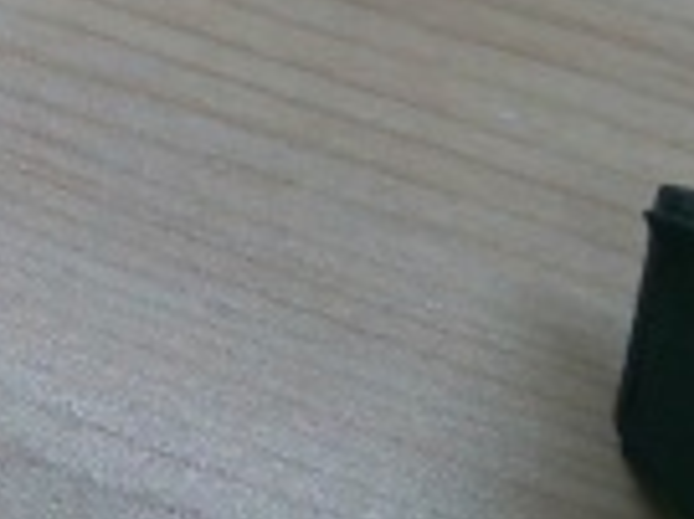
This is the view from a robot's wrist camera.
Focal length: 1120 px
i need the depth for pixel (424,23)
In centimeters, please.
approximately 13.4 cm

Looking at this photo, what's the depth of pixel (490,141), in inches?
approximately 5.1 in

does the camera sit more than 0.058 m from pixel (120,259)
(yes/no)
yes

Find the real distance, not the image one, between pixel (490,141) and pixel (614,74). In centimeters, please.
approximately 1.8 cm

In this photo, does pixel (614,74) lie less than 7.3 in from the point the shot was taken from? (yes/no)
yes

